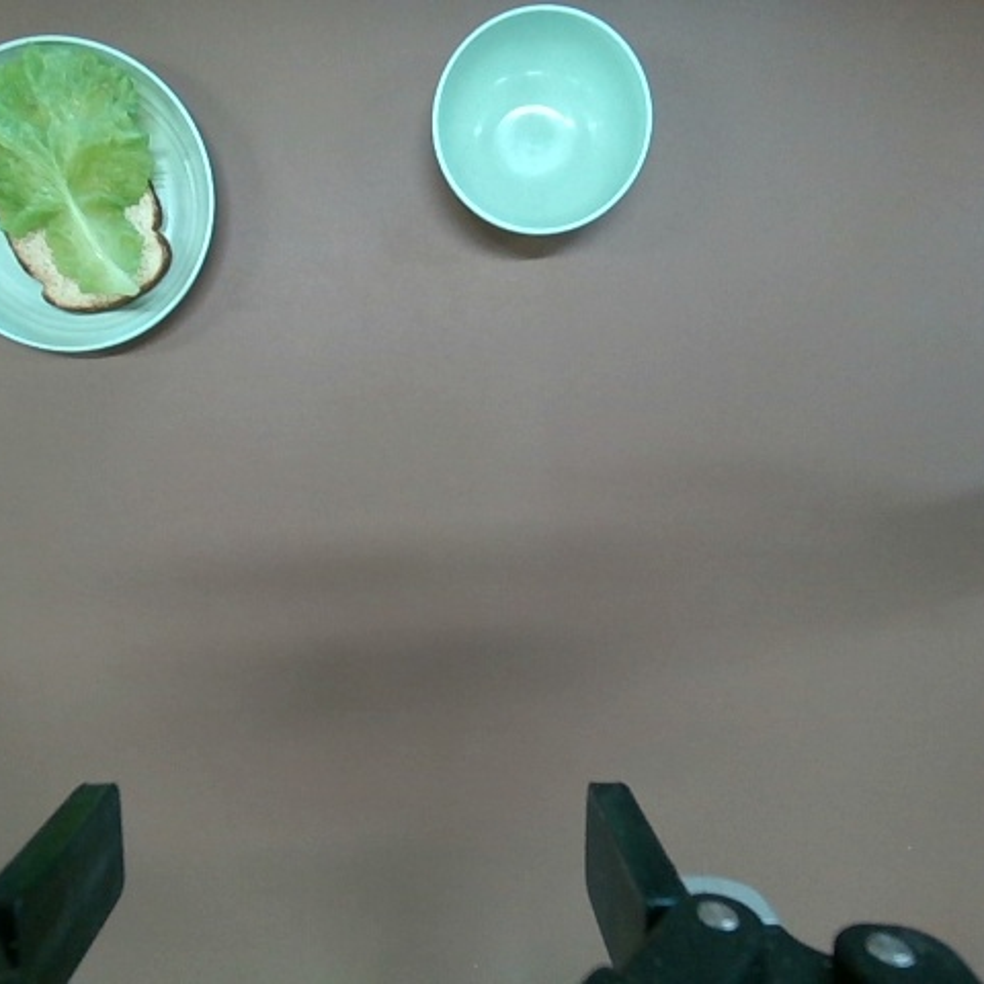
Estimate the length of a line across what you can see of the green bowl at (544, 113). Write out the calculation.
True size: about 13.5 cm
Opposite edges: (433, 119), (650, 119)
Size in pixels = 650 - 433 = 217 px
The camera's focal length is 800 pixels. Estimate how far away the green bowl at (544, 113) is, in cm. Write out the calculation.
Depth = focal length * true size / size in pixels = 800 * 13.5 / 217 = 49.8 cm
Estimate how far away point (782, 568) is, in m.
0.585
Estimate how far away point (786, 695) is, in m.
0.600
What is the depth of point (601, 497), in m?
0.576
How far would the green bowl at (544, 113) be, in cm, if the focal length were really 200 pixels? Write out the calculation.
Depth = focal length * true size / size in pixels = 200 * 13.5 / 217 = 12.4 cm
